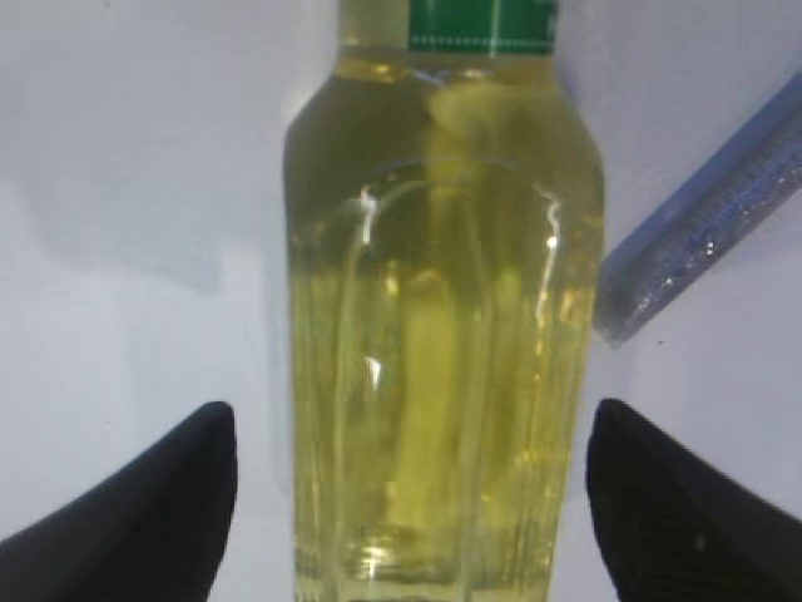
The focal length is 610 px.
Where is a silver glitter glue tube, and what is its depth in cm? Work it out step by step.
Location: (753, 174)
Edges: (683, 186), (737, 242)
Apparent span = √((737 - 683)² + (242 - 186)²) = 78 px
True span ≈ 2.0 cm
Distance = focal length × true span / apparent span = 610 × 2.0 / 78 = 15.6 cm
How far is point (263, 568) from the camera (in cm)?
20.4
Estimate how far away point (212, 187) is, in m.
0.159
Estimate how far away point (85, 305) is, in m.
0.170
